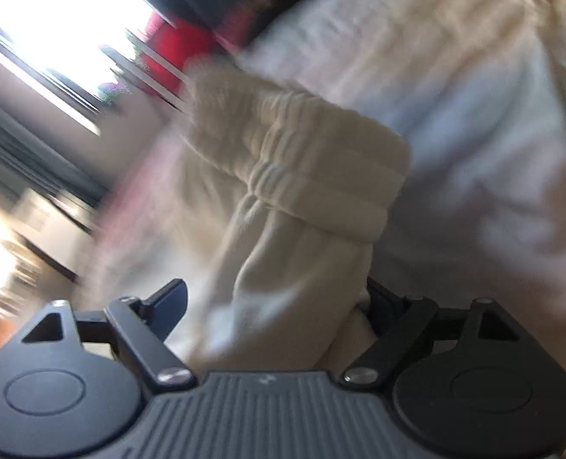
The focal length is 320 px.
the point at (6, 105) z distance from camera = 52.3 inches.
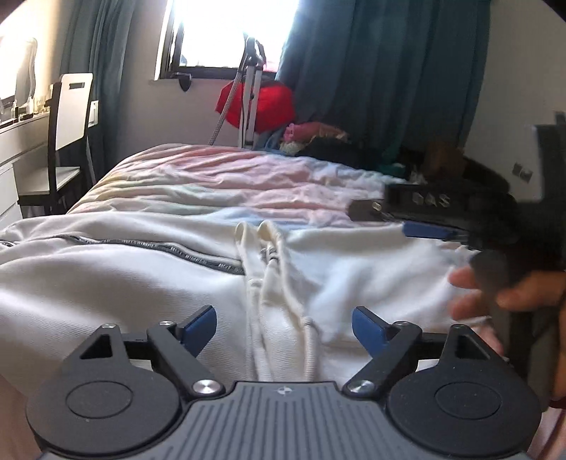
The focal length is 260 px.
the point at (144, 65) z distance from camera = 50.6 inches.
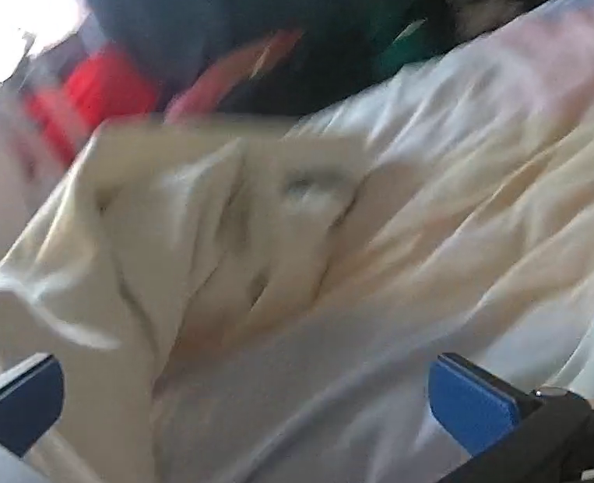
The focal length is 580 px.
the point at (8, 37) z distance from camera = 44.9 inches.
